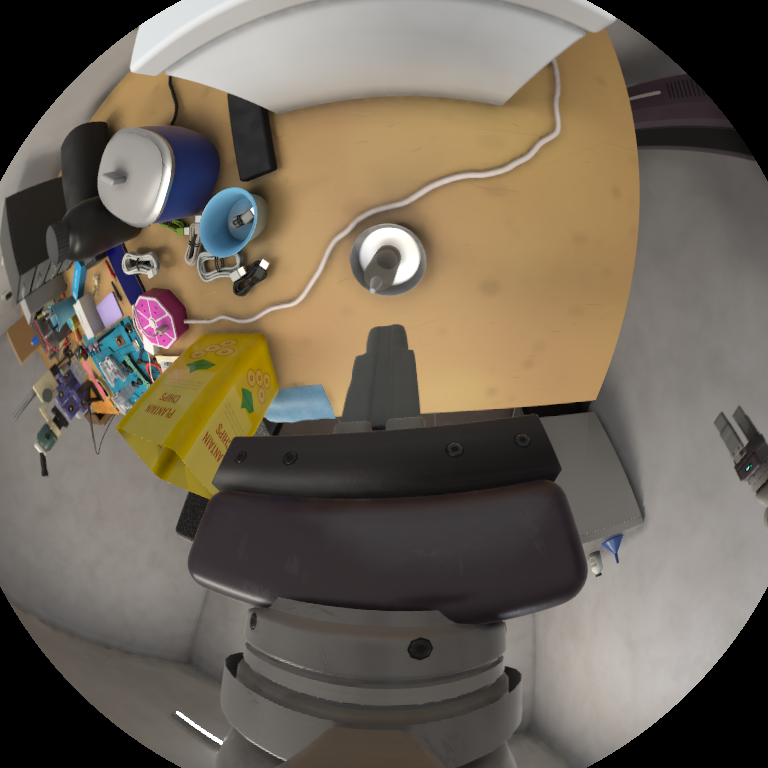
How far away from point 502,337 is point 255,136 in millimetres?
433

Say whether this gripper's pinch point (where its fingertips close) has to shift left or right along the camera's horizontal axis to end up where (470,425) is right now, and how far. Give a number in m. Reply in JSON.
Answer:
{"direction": "right", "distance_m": 0.019}

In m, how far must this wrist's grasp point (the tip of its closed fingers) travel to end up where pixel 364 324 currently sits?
0.226

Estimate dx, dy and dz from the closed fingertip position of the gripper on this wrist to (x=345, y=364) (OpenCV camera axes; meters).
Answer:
(-0.065, -0.009, 0.263)

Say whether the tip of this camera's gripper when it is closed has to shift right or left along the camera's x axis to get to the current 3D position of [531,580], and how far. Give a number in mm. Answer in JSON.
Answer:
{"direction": "right", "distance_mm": 23}

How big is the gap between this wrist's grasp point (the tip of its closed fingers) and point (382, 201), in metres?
0.220

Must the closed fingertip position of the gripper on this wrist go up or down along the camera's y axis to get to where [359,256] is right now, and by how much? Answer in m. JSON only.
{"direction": "up", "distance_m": 0.138}

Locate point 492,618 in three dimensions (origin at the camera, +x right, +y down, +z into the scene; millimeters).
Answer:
(20, 42, 31)

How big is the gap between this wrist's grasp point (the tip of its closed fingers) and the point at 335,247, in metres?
0.221

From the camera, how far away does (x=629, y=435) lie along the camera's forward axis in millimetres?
847

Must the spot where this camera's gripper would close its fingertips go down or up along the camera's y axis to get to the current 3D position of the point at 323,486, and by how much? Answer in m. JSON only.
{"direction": "down", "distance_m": 0.046}

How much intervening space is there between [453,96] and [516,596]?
376mm

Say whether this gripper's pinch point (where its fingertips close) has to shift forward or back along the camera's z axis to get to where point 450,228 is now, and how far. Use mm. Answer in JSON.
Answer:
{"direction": "forward", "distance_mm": 117}

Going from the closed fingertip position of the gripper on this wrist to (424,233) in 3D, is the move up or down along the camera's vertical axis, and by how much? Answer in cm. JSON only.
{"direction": "up", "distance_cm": 15.9}

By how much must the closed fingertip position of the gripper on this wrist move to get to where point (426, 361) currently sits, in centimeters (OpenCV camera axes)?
(6.1, -1.2, 24.3)

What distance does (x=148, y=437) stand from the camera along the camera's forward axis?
212 mm

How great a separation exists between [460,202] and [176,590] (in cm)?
361.5

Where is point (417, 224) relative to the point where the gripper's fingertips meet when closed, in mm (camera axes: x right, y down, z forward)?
(36, -168, 119)

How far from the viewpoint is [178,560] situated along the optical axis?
68.50 inches

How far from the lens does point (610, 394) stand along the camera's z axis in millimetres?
1022
